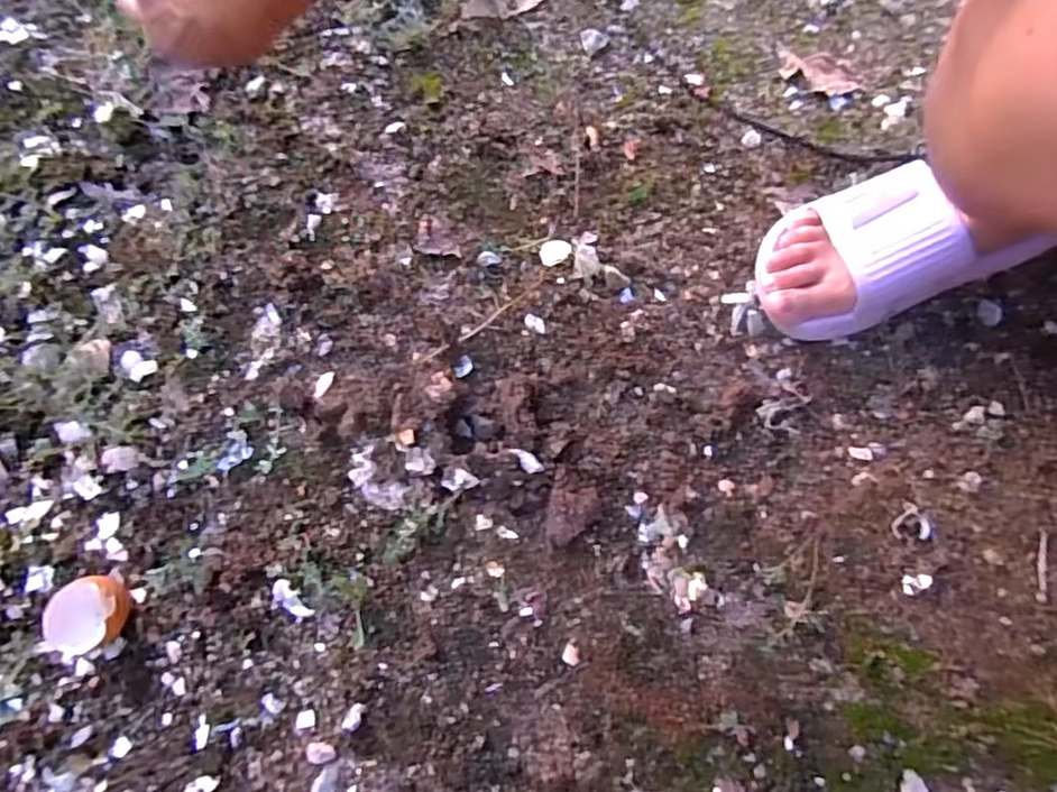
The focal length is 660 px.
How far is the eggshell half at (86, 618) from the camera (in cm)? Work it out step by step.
Edge pixels: (42, 636), (131, 596)
Real size ~ 6.4 cm
Size in pixels = sqrt((131 - 42)**2 + (636 - 596)**2) = 98 px
Distance from the camera = focal length * real size / size in pixels = 660 * 6.4 / 98 = 43.1 cm
